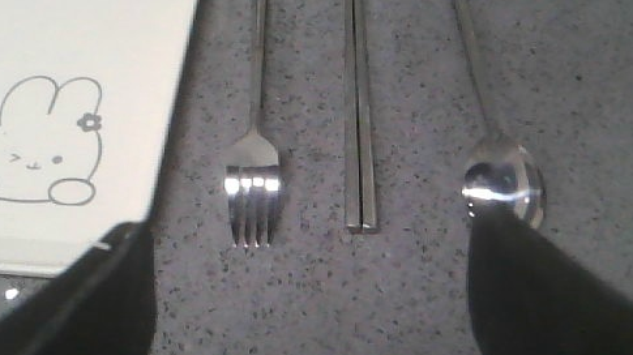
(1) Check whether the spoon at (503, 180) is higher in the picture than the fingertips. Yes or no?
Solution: yes
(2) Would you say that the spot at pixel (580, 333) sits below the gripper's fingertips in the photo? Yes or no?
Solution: yes
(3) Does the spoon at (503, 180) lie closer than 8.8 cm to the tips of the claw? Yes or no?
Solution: no
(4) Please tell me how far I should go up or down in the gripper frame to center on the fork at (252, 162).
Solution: down: 6.6 cm
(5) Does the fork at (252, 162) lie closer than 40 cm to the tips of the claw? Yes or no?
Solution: yes
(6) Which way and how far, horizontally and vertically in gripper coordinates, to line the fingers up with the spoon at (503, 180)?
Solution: right: 8.9 cm, down: 7.5 cm
